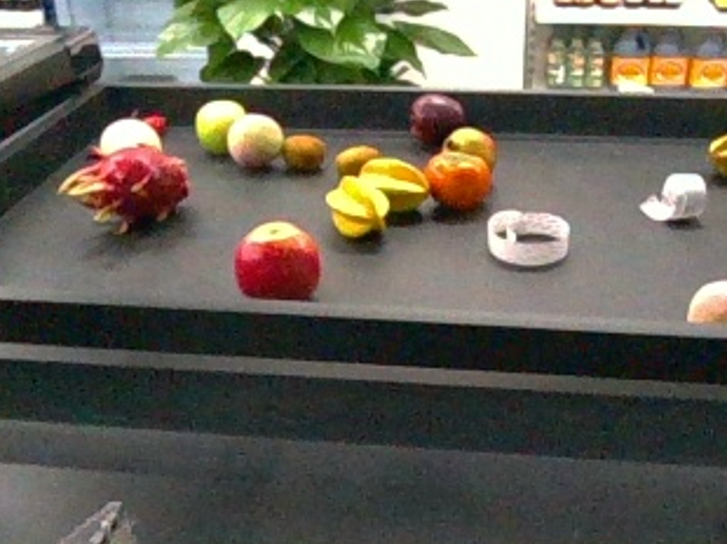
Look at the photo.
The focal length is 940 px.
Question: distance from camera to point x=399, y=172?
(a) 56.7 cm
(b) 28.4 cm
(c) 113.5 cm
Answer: (c)

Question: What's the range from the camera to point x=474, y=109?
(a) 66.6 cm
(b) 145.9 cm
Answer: (b)

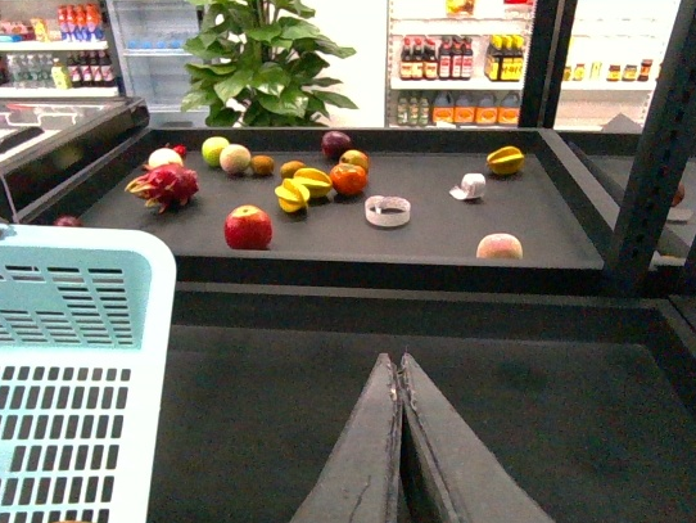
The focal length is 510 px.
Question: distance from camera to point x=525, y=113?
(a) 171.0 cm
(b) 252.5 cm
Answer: (a)

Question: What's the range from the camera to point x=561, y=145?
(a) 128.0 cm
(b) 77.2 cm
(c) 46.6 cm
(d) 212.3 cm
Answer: (a)

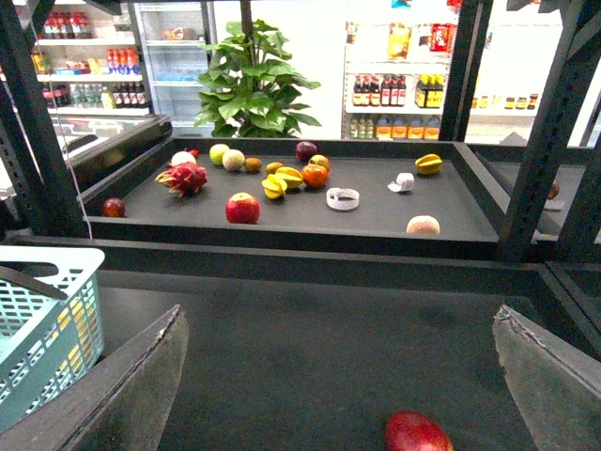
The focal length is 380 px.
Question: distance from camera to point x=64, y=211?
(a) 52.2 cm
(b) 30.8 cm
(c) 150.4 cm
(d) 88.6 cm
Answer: (d)

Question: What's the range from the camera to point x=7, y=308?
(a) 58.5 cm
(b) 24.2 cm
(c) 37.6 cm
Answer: (a)

